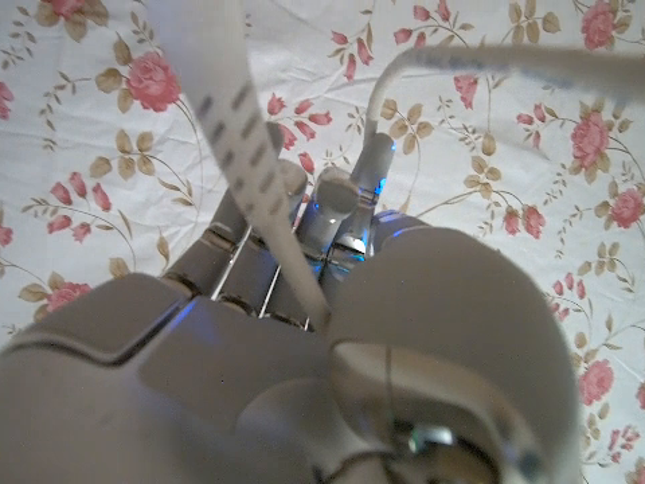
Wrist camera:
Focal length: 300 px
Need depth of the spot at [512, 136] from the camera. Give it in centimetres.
It's roughly 38.6 cm from the lens.
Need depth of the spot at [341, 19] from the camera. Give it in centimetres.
It's roughly 31.8 cm from the lens.
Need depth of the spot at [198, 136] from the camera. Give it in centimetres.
It's roughly 29.5 cm from the lens.
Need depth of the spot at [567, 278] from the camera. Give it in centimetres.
It's roughly 43.3 cm from the lens.
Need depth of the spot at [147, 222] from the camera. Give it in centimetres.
It's roughly 29.2 cm from the lens.
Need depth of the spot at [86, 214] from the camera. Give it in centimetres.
It's roughly 27.7 cm from the lens.
